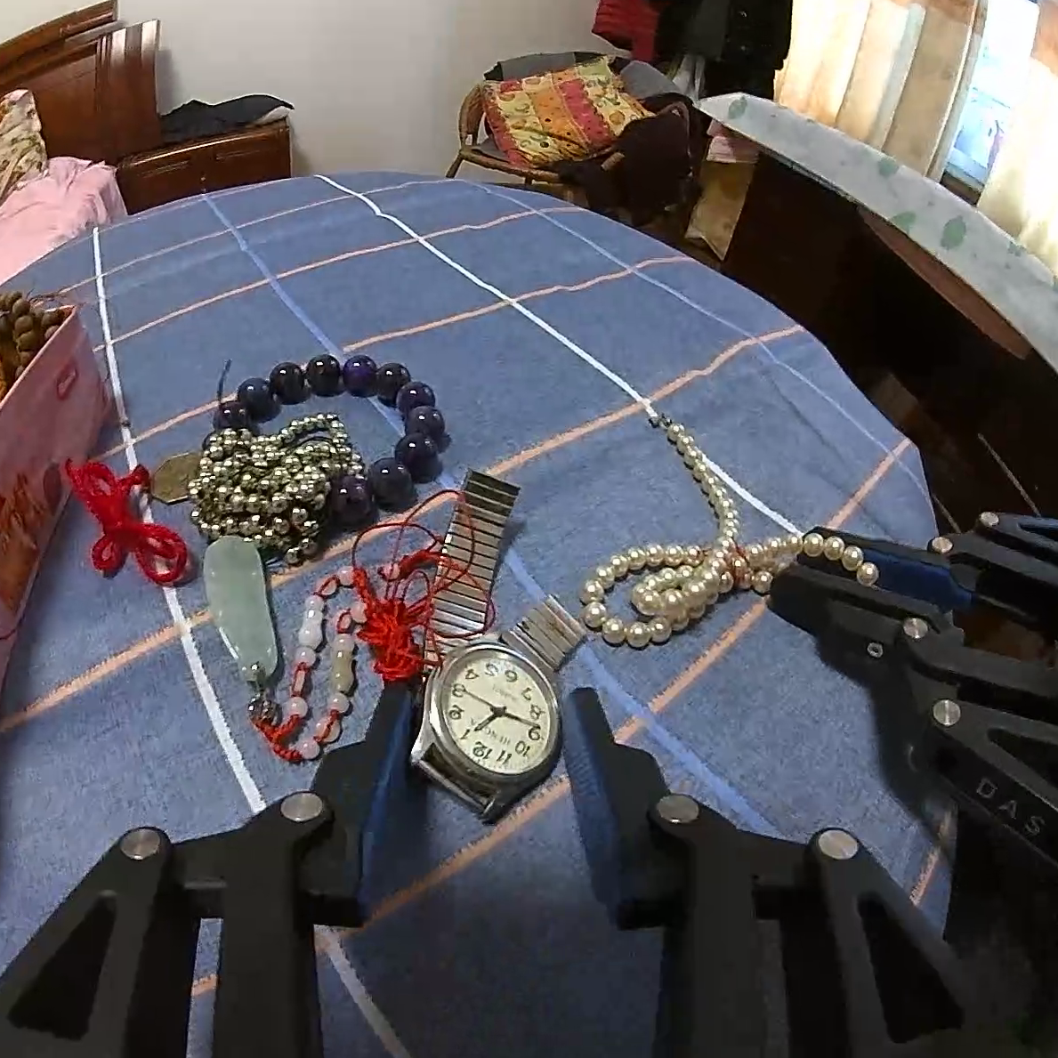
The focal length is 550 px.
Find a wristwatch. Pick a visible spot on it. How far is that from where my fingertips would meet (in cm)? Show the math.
Where the fingertips would meet: pixel (484, 708), depth ~ 13.1 cm
Wristwatch: pixel (487, 742), depth ~ 11.3 cm
Ahead = object depth - fingertip depth = 11.3 - 13.1 = -1.8 cm
Right of the fingertips ~ 0.1 cm
Down from the fingertips ~ 0.3 cm
Distance = sqrt(ahead**2 + right**2 + down**2) = sqrt((-1.8)**2 + 0.1**2 + 0.3**2) = 1.8 cm
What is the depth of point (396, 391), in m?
0.190
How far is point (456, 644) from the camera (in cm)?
13.7
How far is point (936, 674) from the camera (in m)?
0.093
